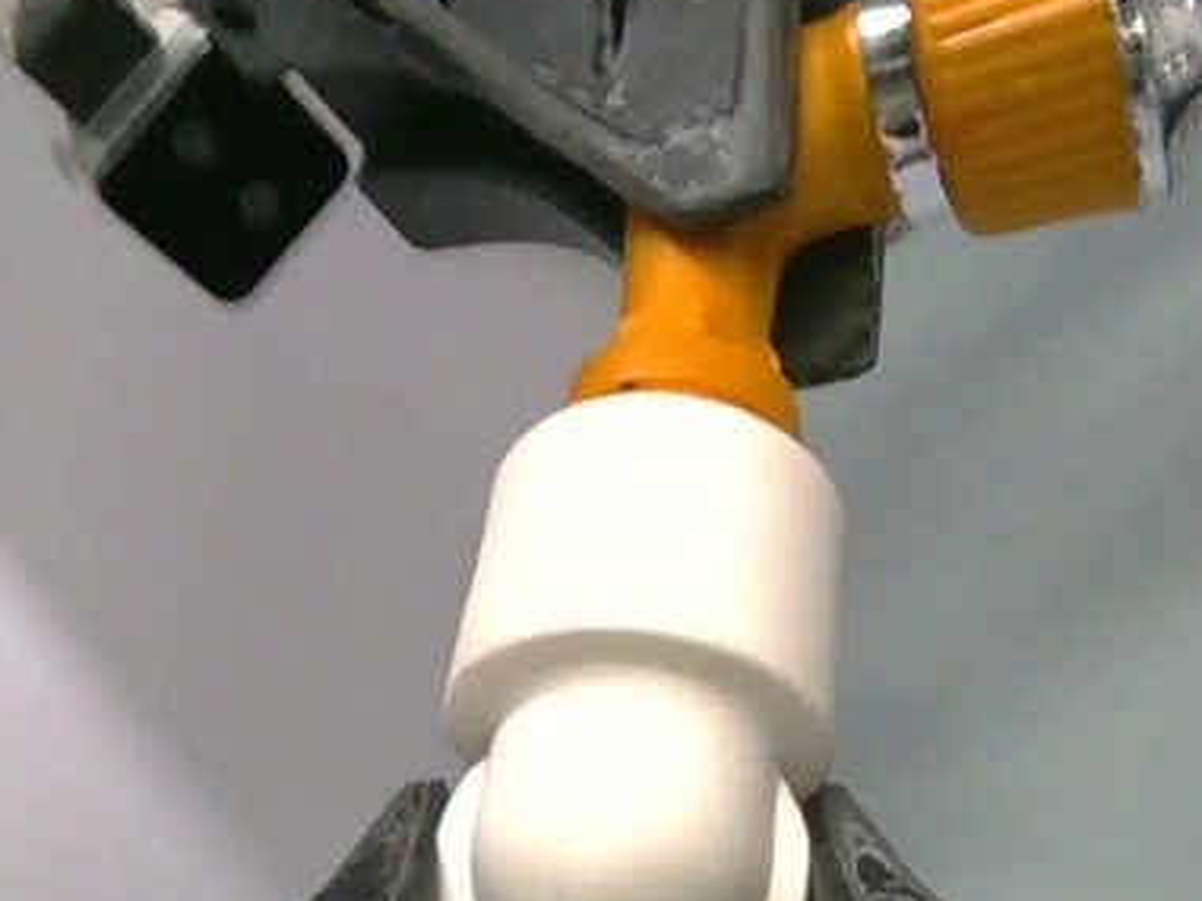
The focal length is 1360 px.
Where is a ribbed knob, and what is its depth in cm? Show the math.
Position in the image: (1026, 52)
Edge pixels: (918, 81), (1201, 28)
Size in the image = √((1201 - 918)² + (81 - 28)²) = 288 px
Actual size ≈ 3.3 cm
Depth = focal length × actual size / size in the image = 1360 × 3.3 / 288 = 15.6 cm
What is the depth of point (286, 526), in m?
0.82
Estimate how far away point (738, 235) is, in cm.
16.2
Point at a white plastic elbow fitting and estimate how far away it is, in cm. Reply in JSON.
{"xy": [640, 637], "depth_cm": 11.8}
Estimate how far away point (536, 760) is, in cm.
11.5
